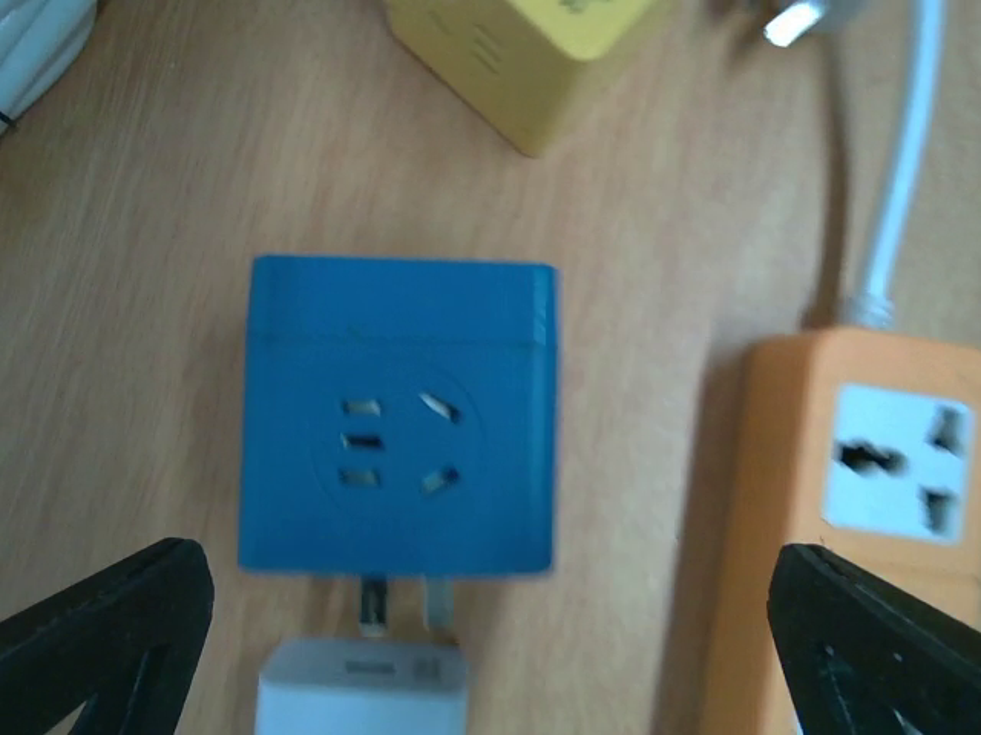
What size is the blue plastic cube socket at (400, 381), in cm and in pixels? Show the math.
Actual size: about 5.7 cm
Opposite edges: (394, 574), (405, 260)
Size in the image = sqrt((405 - 394)^2 + (574 - 260)^2) = 314 px
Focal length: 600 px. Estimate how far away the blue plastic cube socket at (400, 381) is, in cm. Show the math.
Distance from the camera = focal length * actual size / size in the image = 600 * 5.7 / 314 = 10.9 cm
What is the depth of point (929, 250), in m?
0.18
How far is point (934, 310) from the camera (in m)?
0.17
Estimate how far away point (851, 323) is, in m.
0.16
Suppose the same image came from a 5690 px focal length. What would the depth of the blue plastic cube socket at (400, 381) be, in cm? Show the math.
Distance from the camera = focal length * actual size / size in the image = 5690 * 5.7 / 314 = 103.3 cm
